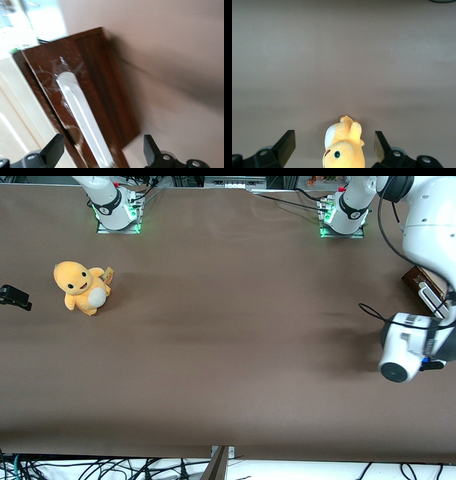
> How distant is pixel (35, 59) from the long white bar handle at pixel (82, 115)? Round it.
Approximately 13 cm
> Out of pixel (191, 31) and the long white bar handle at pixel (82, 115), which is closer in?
Pixel (191, 31)
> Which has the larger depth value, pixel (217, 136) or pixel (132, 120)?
Pixel (132, 120)
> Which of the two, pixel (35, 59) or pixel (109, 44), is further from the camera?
Pixel (109, 44)
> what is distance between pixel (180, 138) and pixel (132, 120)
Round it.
Approximately 15 cm
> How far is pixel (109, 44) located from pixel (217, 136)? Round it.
Approximately 30 cm
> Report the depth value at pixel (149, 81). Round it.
Approximately 30 cm
